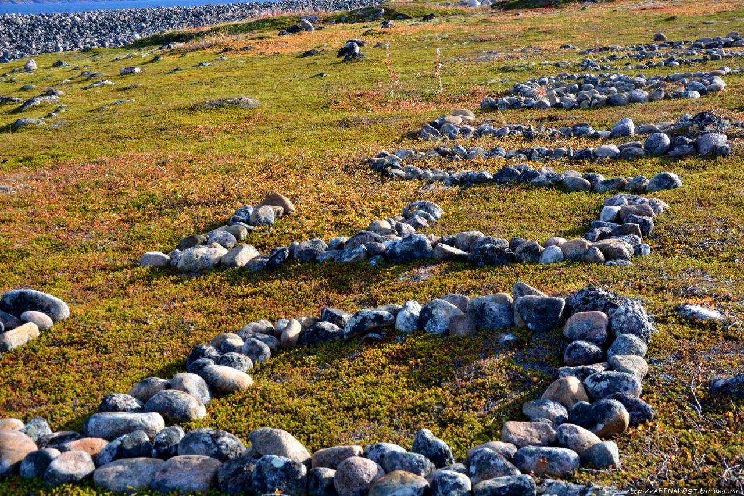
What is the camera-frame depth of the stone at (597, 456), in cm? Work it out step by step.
Opposite edges: (580, 454), (619, 454)
Physical span across the view ≈ 37.0 cm
Span in pixels = 619 − 580 = 39 px
Focal length ≈ 590 px
Depth = focal length × physical span / span in pixels = 590 × 37.0 / 39 = 559.7 cm
